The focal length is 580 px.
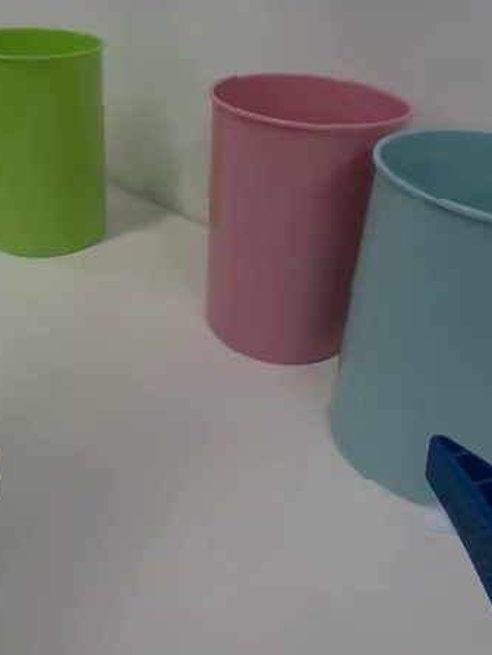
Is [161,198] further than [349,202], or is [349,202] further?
[161,198]

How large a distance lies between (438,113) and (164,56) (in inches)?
13.34

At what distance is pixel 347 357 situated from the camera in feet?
1.396

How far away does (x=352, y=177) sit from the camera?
42.7 cm

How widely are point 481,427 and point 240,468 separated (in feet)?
0.546

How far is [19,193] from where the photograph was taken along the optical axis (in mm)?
596

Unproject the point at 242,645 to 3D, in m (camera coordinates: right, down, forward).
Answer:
(-0.002, 0.177, 0.328)

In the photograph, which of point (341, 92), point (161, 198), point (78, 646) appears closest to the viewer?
point (78, 646)

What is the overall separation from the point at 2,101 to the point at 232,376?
34.7 cm

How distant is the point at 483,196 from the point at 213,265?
229 mm

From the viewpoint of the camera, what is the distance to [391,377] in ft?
1.249

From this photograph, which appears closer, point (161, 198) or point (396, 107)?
point (396, 107)

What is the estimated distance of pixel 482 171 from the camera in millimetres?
423

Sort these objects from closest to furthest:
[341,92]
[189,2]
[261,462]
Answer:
[261,462]
[341,92]
[189,2]

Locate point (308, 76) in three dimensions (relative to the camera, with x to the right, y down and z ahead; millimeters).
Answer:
(58, -234, 527)

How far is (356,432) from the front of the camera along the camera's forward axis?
0.427 metres

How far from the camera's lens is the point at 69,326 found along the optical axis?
54.8 centimetres

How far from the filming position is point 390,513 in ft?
1.349

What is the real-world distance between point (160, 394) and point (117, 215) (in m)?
0.351

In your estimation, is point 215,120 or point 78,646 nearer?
point 78,646

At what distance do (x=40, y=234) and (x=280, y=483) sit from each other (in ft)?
1.293

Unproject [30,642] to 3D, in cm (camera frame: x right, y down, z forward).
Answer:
(-11.9, 17.3, 31.6)

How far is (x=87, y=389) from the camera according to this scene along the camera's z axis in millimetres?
480
